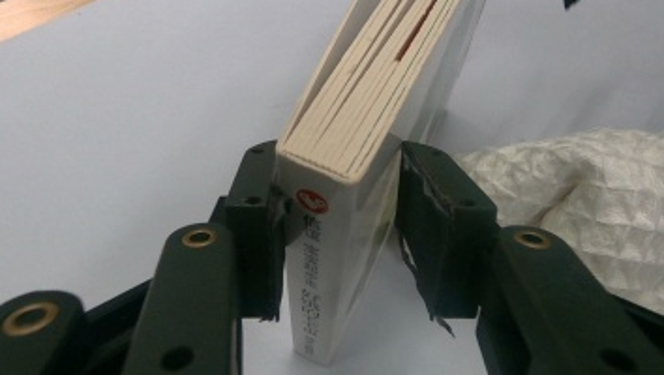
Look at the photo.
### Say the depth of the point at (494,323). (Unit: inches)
3.0

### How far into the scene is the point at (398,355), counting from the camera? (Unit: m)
0.177

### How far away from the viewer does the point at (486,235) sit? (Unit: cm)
7.9

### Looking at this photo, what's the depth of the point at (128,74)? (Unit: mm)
273

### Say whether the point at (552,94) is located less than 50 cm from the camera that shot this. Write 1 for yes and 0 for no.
1

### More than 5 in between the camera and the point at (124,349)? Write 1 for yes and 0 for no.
0

